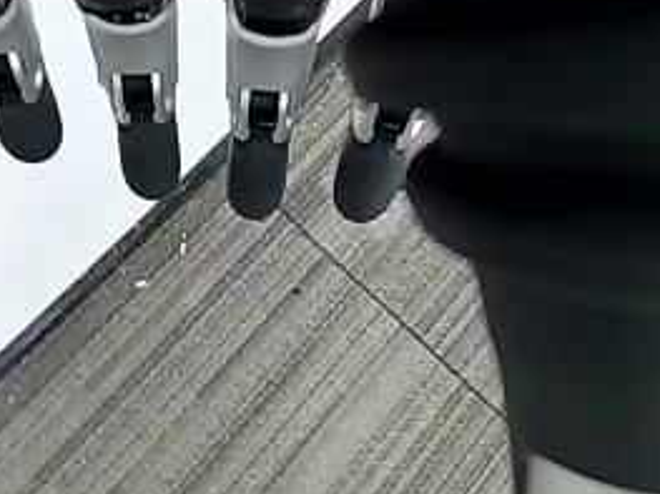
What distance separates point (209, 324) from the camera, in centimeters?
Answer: Point (209, 324) lies at roughly 63.7 cm from the camera.
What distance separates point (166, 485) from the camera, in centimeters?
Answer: Point (166, 485) lies at roughly 57.5 cm from the camera.
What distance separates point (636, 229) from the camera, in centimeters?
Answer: Point (636, 229) lies at roughly 5.8 cm from the camera.
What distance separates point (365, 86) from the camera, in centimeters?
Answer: Point (365, 86) lies at roughly 7.1 cm from the camera.
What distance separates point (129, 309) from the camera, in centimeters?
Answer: Point (129, 309) lies at roughly 61.5 cm from the camera.
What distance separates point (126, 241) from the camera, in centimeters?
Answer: Point (126, 241) lies at roughly 63.6 cm from the camera.
